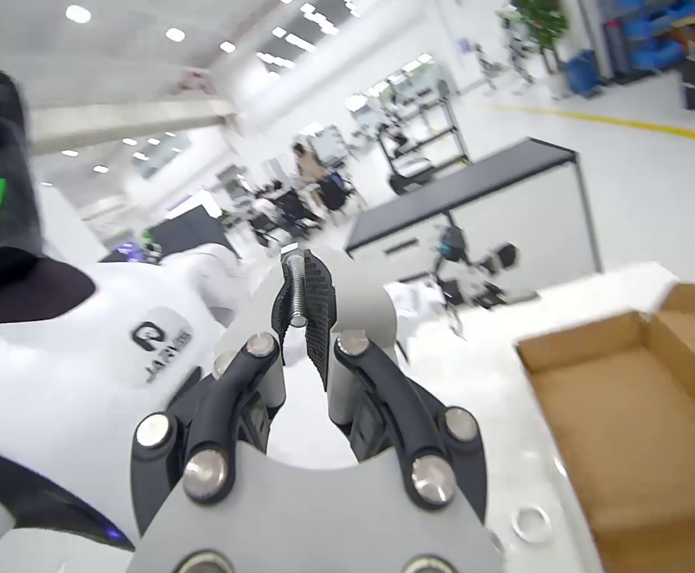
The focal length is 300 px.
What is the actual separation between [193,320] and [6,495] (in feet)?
0.716

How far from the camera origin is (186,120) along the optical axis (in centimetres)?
482.5

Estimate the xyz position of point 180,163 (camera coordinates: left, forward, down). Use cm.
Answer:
(309.5, 514.9, -223.0)

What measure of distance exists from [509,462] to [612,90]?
17.375ft

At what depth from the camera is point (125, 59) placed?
11.717ft

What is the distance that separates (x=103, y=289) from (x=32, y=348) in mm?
86

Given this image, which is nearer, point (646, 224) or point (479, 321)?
point (479, 321)

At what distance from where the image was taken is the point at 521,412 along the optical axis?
564 millimetres

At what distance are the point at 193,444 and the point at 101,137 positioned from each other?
5.433 m

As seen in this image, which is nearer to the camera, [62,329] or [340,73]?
[62,329]

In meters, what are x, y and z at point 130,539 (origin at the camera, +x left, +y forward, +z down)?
(0.223, 0.288, 0.262)

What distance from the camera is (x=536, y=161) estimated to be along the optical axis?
89.3cm

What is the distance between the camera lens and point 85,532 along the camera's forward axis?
264 mm

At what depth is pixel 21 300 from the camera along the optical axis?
275 mm

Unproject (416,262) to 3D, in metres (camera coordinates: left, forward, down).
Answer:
(-0.211, 0.985, -0.075)

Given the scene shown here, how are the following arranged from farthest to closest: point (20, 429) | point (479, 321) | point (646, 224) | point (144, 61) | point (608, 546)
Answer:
1. point (144, 61)
2. point (646, 224)
3. point (479, 321)
4. point (608, 546)
5. point (20, 429)

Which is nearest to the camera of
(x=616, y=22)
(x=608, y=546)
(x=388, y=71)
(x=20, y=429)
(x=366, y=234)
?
(x=20, y=429)

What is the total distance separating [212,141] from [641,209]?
19.555ft

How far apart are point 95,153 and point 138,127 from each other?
0.990m

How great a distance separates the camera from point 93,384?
0.839 feet

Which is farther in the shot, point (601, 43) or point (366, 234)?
point (601, 43)

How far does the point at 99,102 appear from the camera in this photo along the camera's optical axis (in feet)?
12.585

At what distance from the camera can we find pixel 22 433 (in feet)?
0.714
